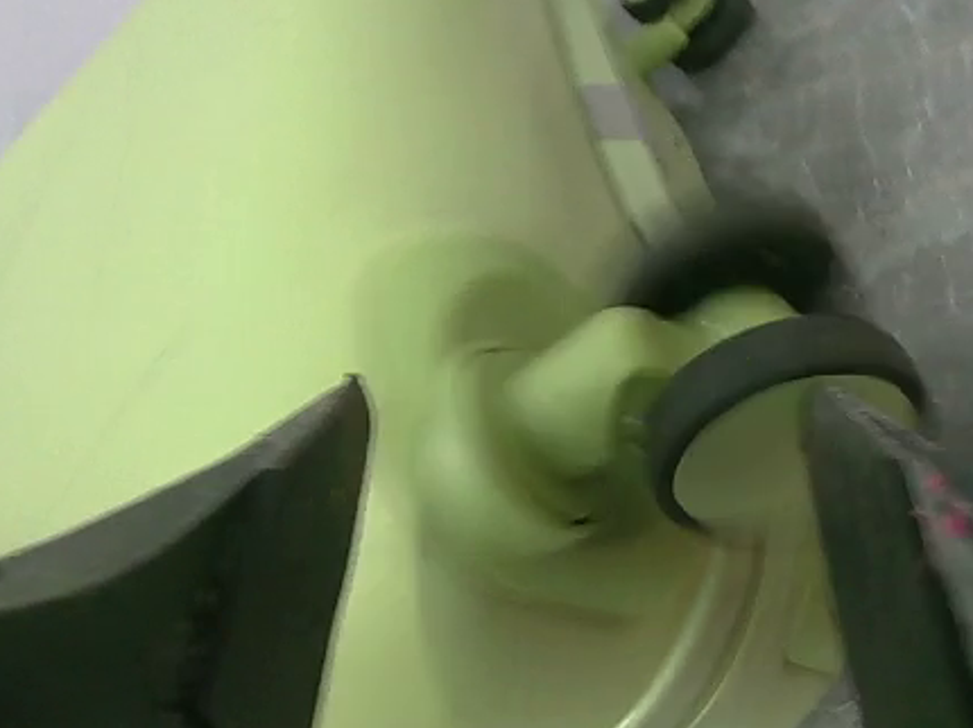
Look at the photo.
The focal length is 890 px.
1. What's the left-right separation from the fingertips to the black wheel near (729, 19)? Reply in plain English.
To be in line with the black wheel near (729, 19), the fingertips should slide 7.5 cm right.
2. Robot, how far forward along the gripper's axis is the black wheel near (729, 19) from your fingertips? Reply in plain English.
Along the gripper's pointing direction, the black wheel near (729, 19) lies ahead of the fingertips by 33.6 cm.
